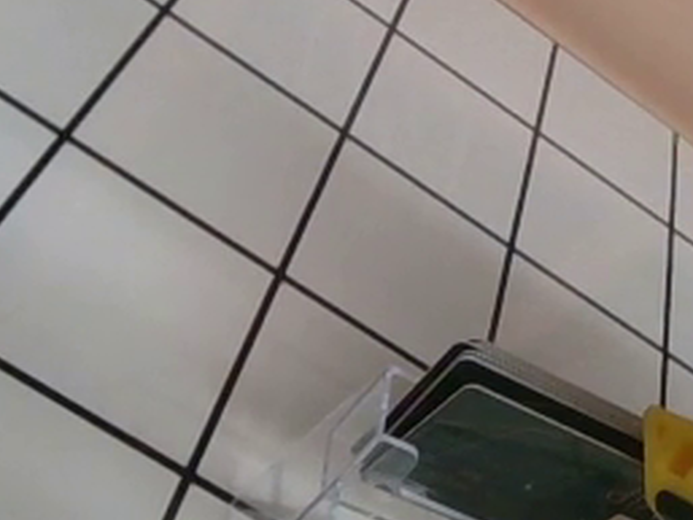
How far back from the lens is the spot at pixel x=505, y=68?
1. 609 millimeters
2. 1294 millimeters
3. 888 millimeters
1
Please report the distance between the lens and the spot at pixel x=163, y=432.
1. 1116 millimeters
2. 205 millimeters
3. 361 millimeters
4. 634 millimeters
3
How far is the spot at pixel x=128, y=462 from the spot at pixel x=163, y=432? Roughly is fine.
17 millimeters
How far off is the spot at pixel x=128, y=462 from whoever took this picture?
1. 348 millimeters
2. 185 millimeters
1
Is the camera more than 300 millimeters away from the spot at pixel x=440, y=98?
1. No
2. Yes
2
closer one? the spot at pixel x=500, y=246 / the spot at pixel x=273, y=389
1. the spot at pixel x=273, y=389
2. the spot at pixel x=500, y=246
1
